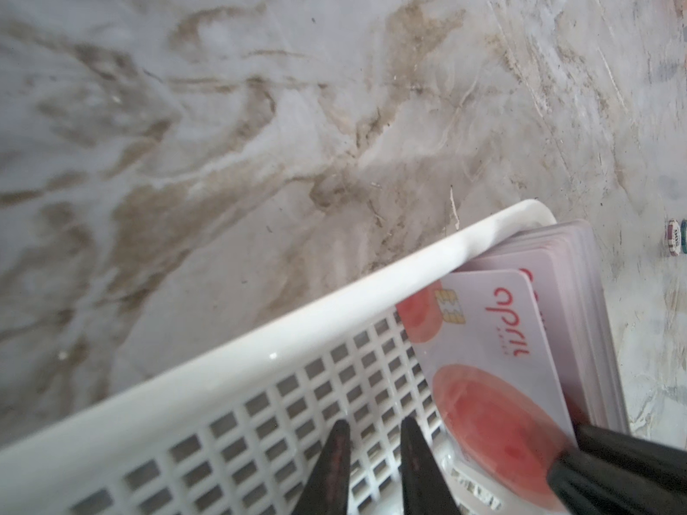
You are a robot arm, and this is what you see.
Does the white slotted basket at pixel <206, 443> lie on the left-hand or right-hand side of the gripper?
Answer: left
